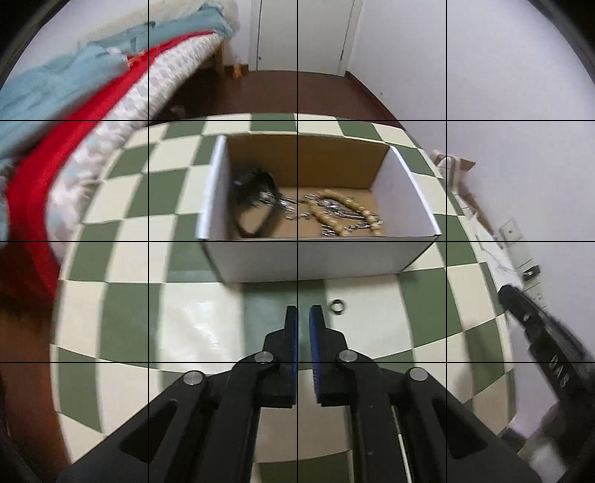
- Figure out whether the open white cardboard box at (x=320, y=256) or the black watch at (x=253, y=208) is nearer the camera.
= open white cardboard box
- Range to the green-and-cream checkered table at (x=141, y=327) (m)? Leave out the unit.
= 0.155
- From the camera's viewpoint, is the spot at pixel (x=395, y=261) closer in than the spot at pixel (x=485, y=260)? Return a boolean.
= true
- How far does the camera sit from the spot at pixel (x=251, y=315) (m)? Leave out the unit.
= 0.176
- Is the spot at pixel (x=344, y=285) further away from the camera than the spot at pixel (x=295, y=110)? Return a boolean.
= false
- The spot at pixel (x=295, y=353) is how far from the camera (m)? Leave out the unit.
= 0.085
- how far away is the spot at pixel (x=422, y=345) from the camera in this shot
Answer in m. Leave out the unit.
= 0.178
